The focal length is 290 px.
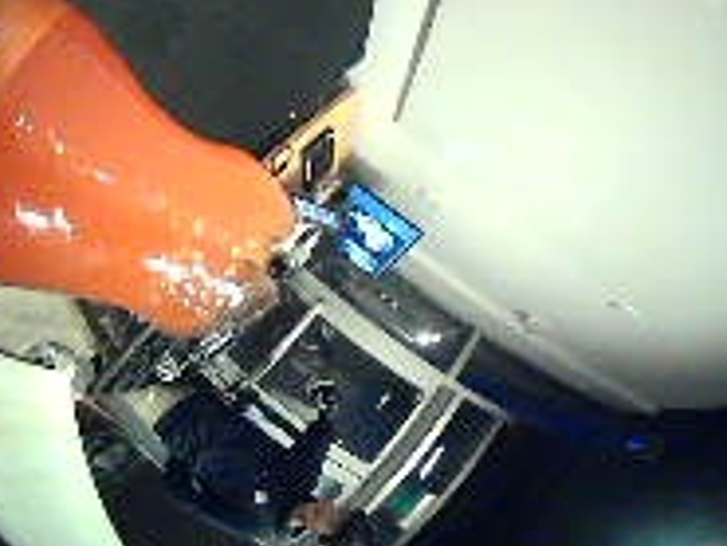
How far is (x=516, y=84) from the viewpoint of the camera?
551 mm

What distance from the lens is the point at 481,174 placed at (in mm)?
903

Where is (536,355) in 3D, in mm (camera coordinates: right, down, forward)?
(1245, 712, 2146)

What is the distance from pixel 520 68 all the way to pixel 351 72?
0.559m

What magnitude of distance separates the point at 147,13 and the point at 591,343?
7.275 feet

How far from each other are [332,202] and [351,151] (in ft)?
1.273

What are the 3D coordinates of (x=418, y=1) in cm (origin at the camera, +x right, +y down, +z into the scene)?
(13.5, -61.6, 48.7)

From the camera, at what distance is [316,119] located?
0.771 meters

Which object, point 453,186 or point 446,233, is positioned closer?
point 453,186

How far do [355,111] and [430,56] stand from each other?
1.322 feet

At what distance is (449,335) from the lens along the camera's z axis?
258.7 centimetres

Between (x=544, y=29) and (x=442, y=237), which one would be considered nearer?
(x=544, y=29)

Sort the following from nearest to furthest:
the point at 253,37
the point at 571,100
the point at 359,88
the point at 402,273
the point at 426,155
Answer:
the point at 253,37, the point at 571,100, the point at 359,88, the point at 426,155, the point at 402,273

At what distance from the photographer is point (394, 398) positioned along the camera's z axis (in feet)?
9.360

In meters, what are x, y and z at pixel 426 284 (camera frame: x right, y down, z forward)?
(0.419, 0.091, 2.068)

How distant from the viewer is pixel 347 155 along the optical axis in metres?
1.265

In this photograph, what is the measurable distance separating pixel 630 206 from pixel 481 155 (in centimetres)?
48.0

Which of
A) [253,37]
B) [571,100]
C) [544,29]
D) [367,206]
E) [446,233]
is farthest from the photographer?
[446,233]

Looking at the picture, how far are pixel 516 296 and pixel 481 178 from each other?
87.2 cm

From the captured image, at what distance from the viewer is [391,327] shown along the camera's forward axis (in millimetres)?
2686

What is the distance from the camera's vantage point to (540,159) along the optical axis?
709mm

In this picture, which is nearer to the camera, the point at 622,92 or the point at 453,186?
the point at 622,92

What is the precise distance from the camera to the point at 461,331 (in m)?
2.509
